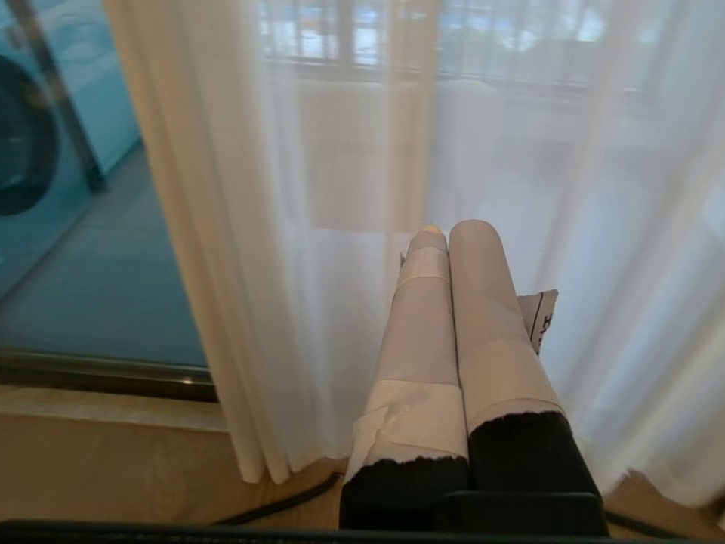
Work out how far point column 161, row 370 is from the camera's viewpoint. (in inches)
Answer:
55.0 inches.
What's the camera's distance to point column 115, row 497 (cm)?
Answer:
The depth is 124.7 centimeters.
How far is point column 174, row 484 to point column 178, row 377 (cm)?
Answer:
Looks like 27.8 centimeters.
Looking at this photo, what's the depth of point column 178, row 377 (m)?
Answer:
Roughly 1.389 meters from the viewpoint.
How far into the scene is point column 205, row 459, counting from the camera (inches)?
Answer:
Around 51.5 inches.
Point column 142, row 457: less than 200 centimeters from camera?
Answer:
yes
